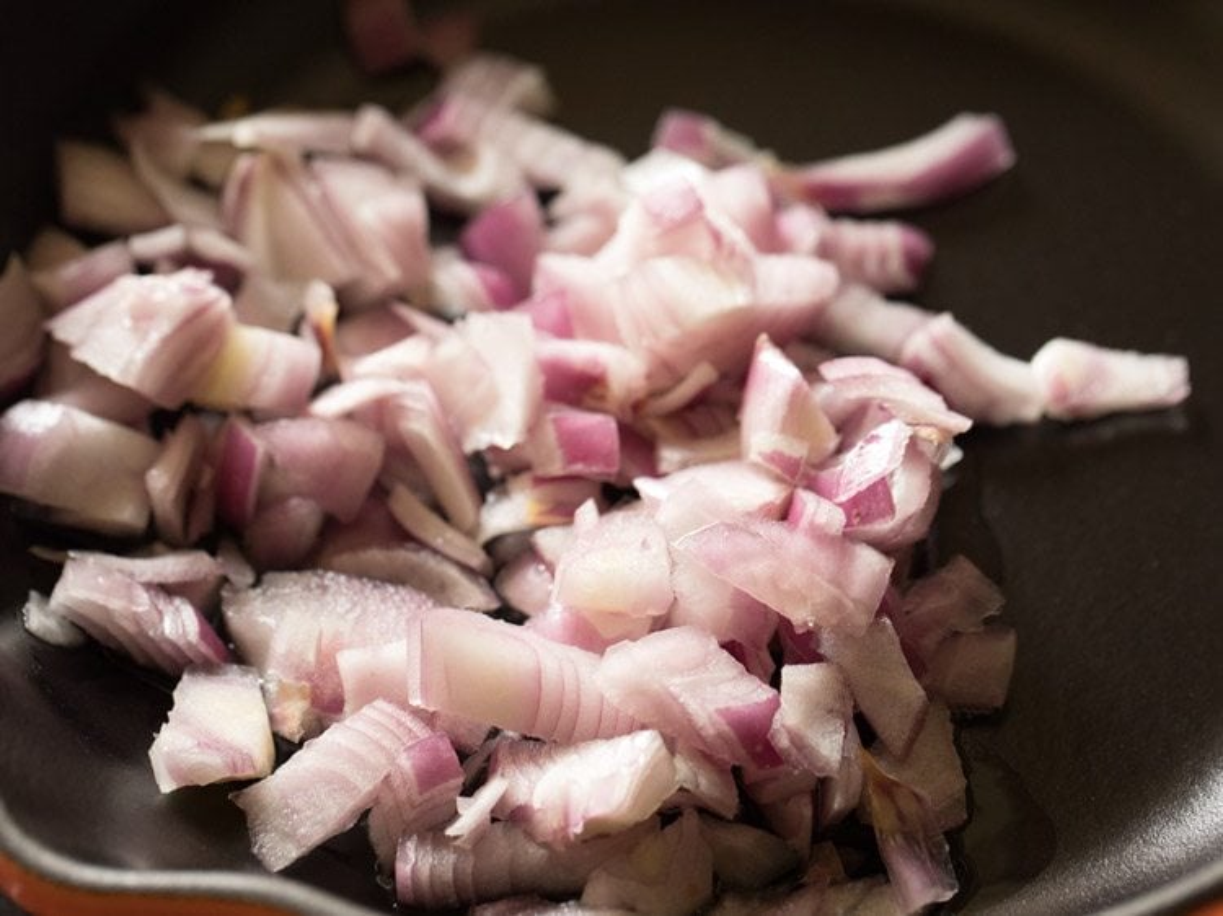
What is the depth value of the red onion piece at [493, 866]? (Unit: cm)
19.4
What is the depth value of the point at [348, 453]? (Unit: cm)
21.7
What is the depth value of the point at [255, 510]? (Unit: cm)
21.9
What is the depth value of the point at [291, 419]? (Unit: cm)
22.2
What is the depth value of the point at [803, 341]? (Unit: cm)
23.3
